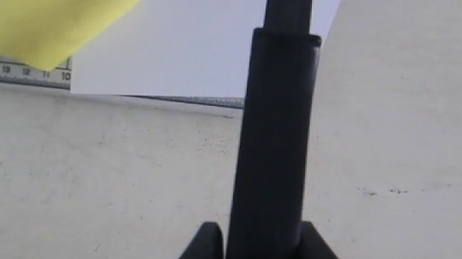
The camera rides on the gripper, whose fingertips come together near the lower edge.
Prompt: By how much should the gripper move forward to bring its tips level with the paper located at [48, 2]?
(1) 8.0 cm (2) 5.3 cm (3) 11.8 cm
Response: 1

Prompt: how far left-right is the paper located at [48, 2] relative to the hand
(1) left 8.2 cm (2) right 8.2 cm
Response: 1

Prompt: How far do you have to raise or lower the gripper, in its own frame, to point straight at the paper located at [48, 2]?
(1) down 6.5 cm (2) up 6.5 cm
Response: 2

